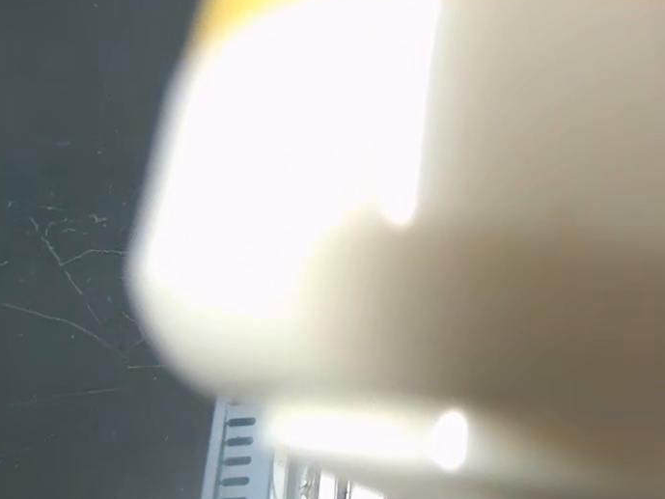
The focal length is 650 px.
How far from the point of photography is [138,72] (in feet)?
1.90

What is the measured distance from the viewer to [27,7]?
2.126ft

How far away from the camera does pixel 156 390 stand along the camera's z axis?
0.46 m

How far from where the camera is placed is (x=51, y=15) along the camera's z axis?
2.084ft

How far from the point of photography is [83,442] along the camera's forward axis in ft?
1.51

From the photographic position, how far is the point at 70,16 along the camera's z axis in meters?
0.63

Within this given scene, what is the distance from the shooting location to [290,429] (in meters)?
0.07
